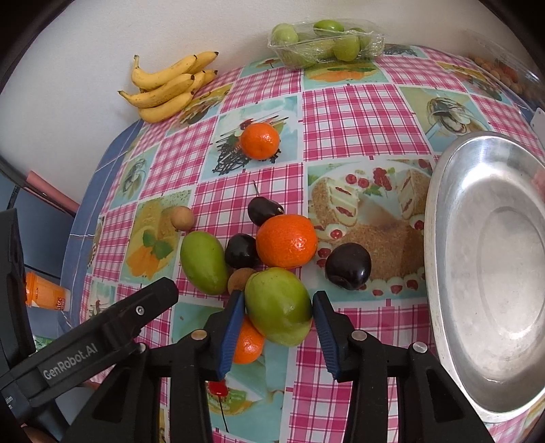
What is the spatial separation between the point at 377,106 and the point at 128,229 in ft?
1.197

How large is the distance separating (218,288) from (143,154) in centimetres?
33.9

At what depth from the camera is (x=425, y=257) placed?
0.094 m

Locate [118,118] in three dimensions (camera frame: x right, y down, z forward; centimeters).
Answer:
(-51.0, -39.1, 44.3)

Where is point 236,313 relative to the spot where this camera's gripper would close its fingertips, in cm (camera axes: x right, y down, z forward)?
(-2.1, -0.1, -3.2)

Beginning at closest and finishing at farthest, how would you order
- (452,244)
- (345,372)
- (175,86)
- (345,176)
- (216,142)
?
(345,372), (452,244), (345,176), (216,142), (175,86)

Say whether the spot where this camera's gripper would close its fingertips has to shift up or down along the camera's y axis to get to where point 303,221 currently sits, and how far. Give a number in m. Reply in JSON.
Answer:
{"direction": "up", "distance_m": 0.048}

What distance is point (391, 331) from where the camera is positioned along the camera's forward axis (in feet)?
0.375

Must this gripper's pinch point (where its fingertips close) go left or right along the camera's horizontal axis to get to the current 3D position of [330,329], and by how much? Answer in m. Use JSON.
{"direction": "right", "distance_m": 0.022}

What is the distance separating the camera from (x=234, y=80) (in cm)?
31.1

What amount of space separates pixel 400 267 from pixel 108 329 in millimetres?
166

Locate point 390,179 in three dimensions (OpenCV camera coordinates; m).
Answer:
(0.094, -0.050, 0.148)

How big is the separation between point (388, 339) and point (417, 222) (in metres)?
0.087

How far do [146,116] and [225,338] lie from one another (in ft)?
1.633

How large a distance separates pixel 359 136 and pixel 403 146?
4.4 cm

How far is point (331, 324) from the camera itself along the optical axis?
3.30 inches

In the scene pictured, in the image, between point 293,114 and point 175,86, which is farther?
point 175,86

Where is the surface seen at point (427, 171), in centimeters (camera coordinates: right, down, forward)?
(13.0, -5.8, 13.8)

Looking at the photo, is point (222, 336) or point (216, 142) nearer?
point (222, 336)

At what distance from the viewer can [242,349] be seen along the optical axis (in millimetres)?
116

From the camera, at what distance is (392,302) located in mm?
121

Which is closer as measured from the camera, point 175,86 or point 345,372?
point 345,372

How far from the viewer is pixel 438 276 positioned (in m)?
0.091

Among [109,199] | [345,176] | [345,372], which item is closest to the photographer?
[345,372]

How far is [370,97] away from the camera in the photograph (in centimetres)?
18.4

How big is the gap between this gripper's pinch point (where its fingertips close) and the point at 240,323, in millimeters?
33

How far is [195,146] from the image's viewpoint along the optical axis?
0.838 ft
